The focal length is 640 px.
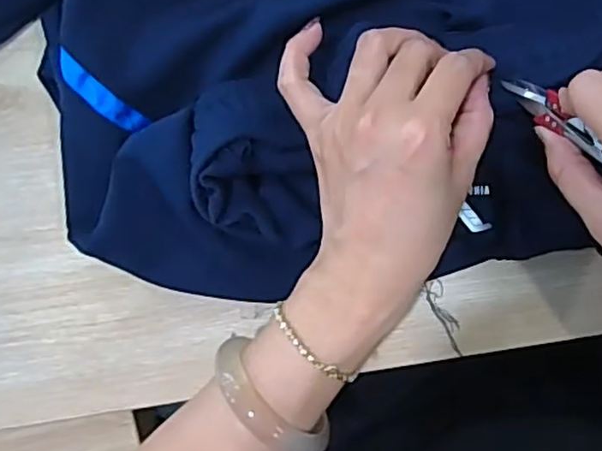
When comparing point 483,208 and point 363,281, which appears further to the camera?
point 483,208

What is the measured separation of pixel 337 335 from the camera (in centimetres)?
29.9

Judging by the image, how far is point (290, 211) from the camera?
35.4cm

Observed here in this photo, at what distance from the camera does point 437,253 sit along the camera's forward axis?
0.297 meters

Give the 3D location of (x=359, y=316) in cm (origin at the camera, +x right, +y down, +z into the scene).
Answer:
(2.8, 4.1, 29.8)

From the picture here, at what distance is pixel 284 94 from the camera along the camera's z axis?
0.308 m

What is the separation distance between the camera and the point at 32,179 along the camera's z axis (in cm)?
41.3

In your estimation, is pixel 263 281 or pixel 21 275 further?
pixel 21 275

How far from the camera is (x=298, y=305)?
1.023 feet

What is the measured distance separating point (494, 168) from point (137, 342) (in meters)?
0.230

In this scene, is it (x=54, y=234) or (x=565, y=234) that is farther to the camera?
(x=54, y=234)

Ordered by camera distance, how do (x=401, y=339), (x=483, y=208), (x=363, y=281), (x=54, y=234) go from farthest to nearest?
(x=54, y=234)
(x=401, y=339)
(x=483, y=208)
(x=363, y=281)

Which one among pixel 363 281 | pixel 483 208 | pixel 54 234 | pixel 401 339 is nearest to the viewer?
pixel 363 281

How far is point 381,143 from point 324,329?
89mm

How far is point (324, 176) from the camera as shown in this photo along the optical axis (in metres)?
0.310

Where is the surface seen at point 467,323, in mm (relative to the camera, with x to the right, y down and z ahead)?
(96, 56, 362)

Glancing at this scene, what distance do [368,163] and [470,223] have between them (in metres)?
0.082

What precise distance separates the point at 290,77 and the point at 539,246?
0.156 meters

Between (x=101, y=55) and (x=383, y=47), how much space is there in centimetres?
15.5

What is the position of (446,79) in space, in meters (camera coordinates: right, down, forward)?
(0.066, -0.067, 0.279)

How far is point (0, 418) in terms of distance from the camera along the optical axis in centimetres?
43.3

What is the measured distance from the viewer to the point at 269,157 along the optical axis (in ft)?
1.102

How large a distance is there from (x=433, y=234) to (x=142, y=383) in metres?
0.205
